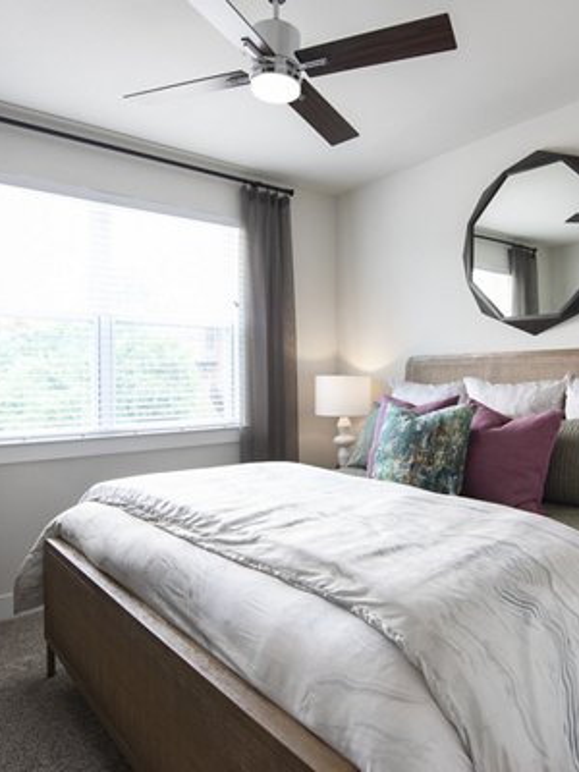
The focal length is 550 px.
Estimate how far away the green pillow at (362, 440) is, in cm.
305.9
